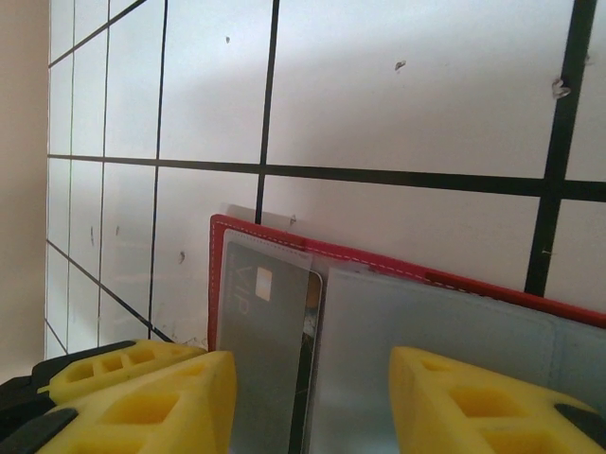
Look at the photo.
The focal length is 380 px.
I need to know which of the surface at (x=504, y=397) and the surface at (x=36, y=312) is farther from the camera.
[a] the surface at (x=504, y=397) [b] the surface at (x=36, y=312)
=> [b]
Which is closer: the surface at (x=287, y=62), the surface at (x=377, y=320)?
[a] the surface at (x=377, y=320) [b] the surface at (x=287, y=62)
=> [a]
Could you estimate how far the surface at (x=202, y=153) is from the camera?
[a] 88 mm [b] 183 mm
=> [b]
